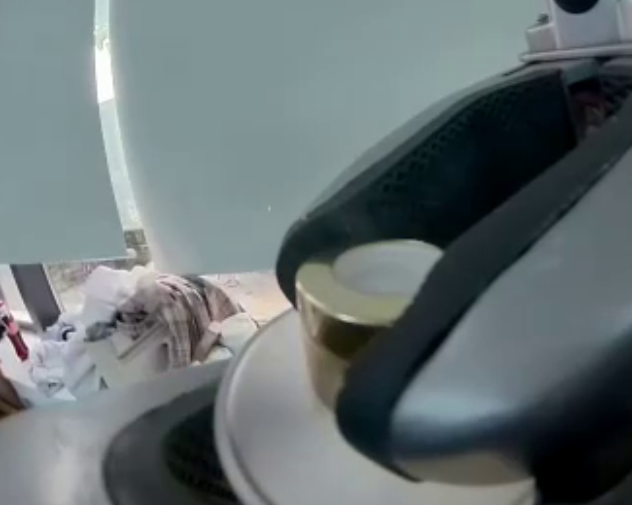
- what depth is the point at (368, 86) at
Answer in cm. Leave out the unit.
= 50.6
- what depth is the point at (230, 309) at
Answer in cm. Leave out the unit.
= 72.3
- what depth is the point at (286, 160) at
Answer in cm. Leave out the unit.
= 58.5
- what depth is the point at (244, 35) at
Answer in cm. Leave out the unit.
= 51.3
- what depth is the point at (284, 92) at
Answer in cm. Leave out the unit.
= 53.9
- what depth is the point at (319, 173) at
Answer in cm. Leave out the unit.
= 58.1
